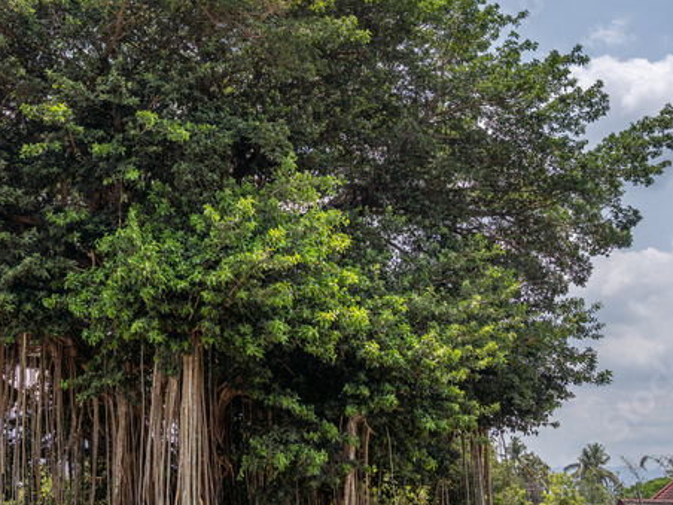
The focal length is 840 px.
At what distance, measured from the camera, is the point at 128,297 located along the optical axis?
37.8 feet

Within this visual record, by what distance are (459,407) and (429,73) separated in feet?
20.4

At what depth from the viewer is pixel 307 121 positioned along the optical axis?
15392mm

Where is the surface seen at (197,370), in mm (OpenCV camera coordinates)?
(-2158, 1822, 12842)

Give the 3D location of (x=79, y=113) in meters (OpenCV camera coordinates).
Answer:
(-4.26, -2.32, 13.43)

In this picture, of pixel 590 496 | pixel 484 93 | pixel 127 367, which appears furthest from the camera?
pixel 590 496

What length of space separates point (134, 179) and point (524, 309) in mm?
7064

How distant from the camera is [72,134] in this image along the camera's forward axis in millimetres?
13061

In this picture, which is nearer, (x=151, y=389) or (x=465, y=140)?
(x=151, y=389)

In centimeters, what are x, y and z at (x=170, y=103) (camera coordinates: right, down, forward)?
(-277, -251, 1375)

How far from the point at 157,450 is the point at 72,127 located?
508 centimetres

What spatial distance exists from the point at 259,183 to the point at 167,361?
455 cm

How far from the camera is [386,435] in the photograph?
50.3 feet

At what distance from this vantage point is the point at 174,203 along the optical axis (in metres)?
13.6

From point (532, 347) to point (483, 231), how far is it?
3.11 metres

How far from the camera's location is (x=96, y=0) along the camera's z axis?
13.1m

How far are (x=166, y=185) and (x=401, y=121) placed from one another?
5004 millimetres

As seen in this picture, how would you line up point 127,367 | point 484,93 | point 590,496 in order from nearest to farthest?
point 127,367 → point 484,93 → point 590,496

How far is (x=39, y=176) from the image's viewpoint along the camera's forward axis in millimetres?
13515

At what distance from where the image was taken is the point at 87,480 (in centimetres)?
1618

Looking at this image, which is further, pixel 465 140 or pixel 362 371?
pixel 465 140

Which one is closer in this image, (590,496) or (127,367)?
(127,367)

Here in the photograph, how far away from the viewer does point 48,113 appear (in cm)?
1184
